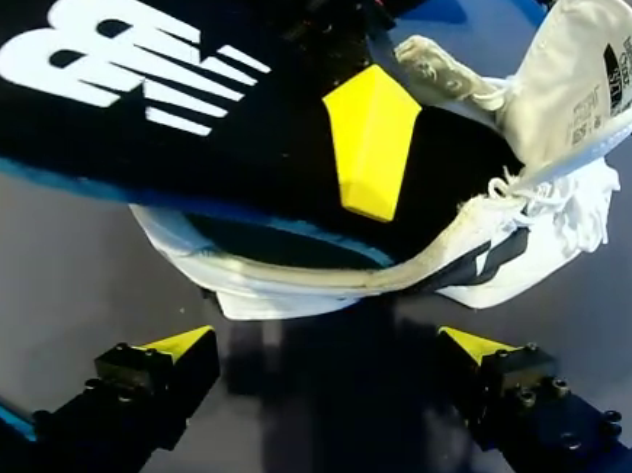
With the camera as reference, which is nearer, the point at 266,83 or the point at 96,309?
the point at 266,83

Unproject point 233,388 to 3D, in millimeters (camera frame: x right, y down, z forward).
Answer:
(-52, 96, 171)

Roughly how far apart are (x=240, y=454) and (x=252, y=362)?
67 millimetres

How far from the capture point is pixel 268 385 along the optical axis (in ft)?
0.563

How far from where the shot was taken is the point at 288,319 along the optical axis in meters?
0.183

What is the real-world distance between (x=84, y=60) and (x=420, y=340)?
198 mm

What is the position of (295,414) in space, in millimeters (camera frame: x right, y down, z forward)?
(-13, 109, 165)

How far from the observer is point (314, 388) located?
0.170 m

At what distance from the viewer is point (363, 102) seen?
7.5cm

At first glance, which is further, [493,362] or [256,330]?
[256,330]

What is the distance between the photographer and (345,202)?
7.6 centimetres

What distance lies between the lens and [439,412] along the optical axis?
0.521 ft

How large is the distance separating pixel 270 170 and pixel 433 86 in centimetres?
8.0

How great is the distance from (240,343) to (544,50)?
219mm

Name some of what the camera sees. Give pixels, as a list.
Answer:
- tongue [593,50]

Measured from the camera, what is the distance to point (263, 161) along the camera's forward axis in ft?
0.205

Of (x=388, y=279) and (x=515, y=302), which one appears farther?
(x=515, y=302)

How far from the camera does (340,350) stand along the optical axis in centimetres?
17.6
